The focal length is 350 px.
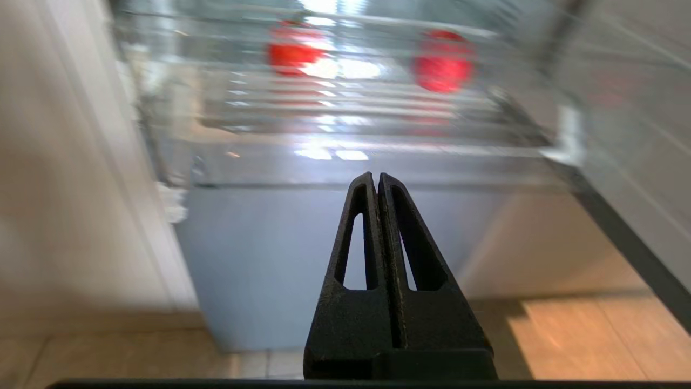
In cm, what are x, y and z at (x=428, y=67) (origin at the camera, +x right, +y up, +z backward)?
(10.8, 17.0, -46.6)

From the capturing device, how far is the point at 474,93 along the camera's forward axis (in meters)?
0.497

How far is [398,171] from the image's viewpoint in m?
0.565

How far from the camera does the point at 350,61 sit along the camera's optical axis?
0.478 meters

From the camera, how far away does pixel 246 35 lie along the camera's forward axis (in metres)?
0.487

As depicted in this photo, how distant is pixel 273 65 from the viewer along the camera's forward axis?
476 millimetres

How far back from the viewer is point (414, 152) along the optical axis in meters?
0.544

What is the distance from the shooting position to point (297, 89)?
1.575 ft

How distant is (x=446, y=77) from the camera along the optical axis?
0.474 metres

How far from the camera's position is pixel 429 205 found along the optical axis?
638 mm

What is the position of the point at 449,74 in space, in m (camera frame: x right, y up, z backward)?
(0.139, 0.163, -0.470)
